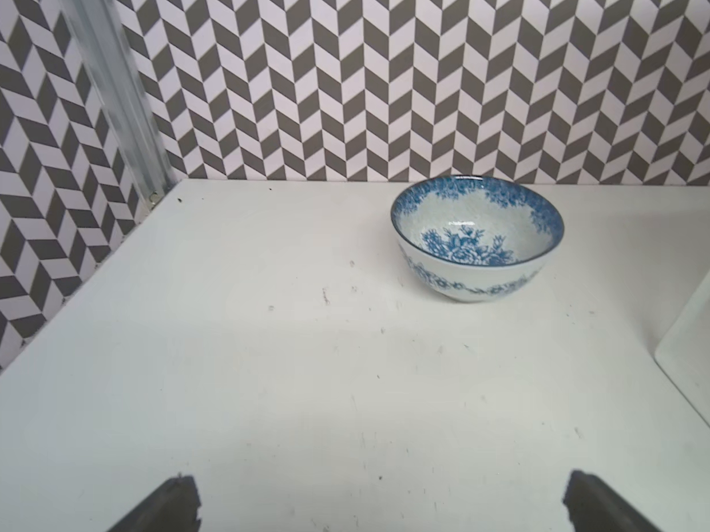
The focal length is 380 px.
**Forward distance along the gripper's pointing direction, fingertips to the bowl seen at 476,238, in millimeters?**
237 millimeters

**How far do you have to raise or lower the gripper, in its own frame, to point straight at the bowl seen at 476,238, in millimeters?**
42 millimeters down

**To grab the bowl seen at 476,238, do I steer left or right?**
right

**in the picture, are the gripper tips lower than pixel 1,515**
no

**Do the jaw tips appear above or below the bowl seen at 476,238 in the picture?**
below

